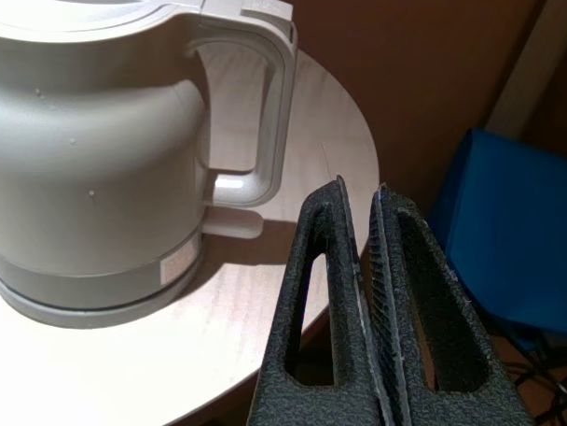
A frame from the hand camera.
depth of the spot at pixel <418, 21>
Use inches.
About 29.9 in.
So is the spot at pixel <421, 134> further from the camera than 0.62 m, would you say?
yes
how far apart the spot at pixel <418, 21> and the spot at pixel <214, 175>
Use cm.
Approximately 49.8 cm.
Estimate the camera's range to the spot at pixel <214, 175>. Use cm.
It's about 36.5 cm away.
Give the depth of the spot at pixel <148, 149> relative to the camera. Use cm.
Its depth is about 28.3 cm.
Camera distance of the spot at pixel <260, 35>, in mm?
Roughly 278 mm from the viewpoint.
